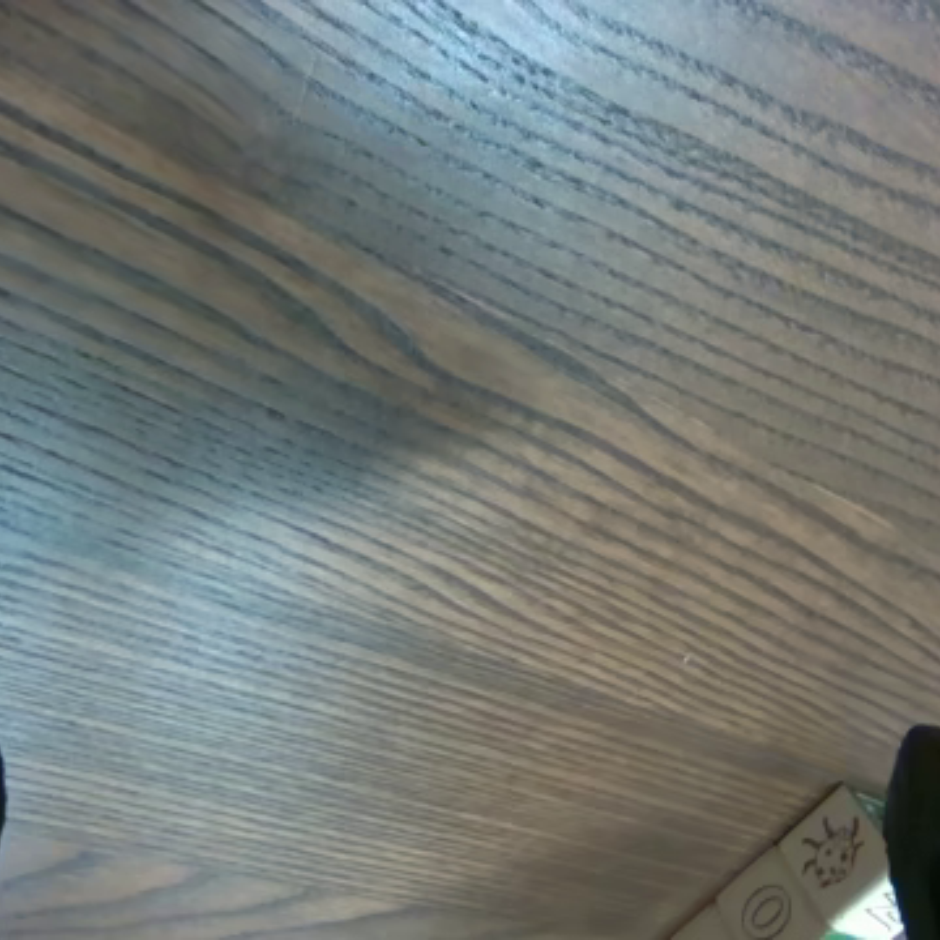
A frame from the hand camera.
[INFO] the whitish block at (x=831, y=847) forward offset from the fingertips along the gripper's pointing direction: 109 millimeters
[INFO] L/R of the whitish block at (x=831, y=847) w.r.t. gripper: Right
